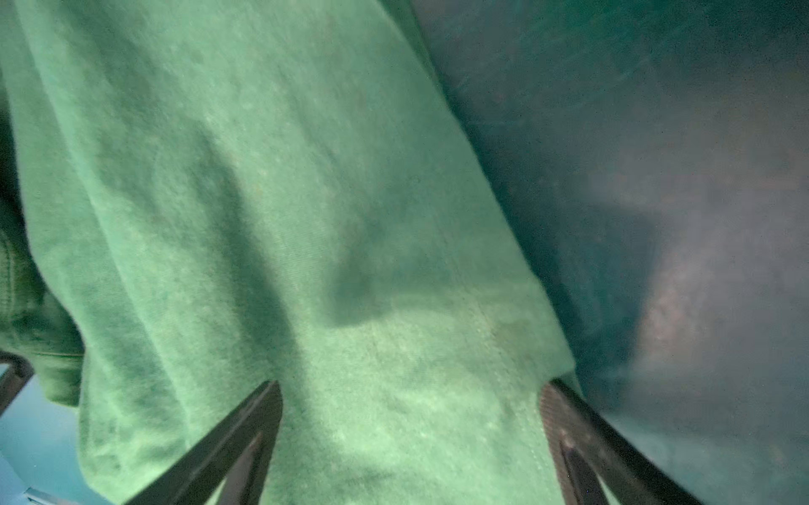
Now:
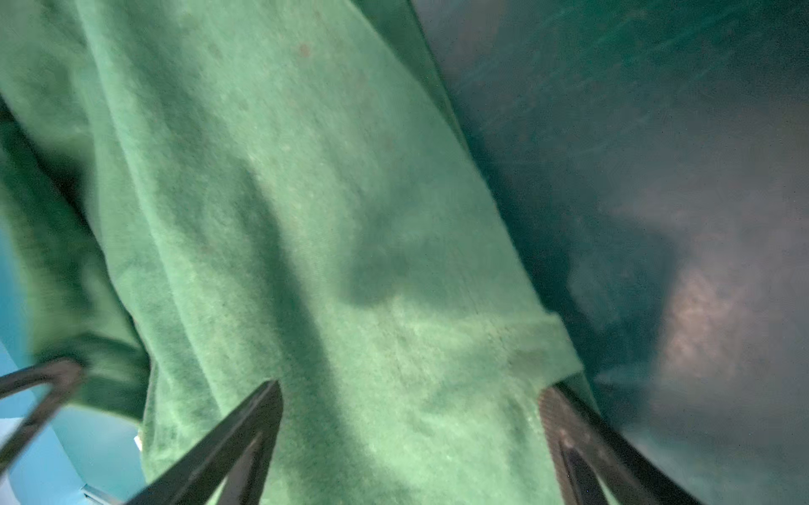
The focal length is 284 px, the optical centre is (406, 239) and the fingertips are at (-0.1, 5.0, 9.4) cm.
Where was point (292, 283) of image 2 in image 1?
[255, 259]
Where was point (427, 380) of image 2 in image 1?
[404, 357]
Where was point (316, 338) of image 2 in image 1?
[282, 318]
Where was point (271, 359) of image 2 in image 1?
[228, 340]
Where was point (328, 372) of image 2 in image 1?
[295, 354]
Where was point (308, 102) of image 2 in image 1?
[272, 52]
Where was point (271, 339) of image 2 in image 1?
[228, 319]
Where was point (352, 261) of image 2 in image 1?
[324, 231]
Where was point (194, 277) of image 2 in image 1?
[144, 250]
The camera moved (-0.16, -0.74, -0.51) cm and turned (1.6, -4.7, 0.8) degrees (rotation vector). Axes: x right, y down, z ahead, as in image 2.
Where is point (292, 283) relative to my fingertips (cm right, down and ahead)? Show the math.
Same point in image 1: (255, 259)
Lens distortion: small, but non-square pixels can throw off triangulation
Depth by eye ≈ 11.6 cm
Right of the camera = (x - centre x) × depth / focal length = (292 - 406) × 11.6 / 284 = -4.7 cm
Down from the camera = (y - centre y) × depth / focal length = (283 - 239) × 11.6 / 284 = 1.8 cm
Offset = (right, down, depth) - fingertips = (-4.7, 1.8, 11.6) - (-0.1, 5.0, 9.4) = (-4.6, -3.2, 2.2) cm
Between the fingers? no
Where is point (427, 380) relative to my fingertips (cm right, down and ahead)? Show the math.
Same point in image 1: (404, 357)
Lens distortion: small, but non-square pixels can throw off triangulation
Depth by eye ≈ 10.5 cm
Right of the camera ≈ 0.8 cm
Down from the camera ≈ 4.9 cm
Offset = (right, down, depth) - fingertips = (0.8, 4.9, 10.5) - (-0.1, 5.0, 9.4) = (0.9, -0.1, 1.1) cm
Between the fingers? maybe
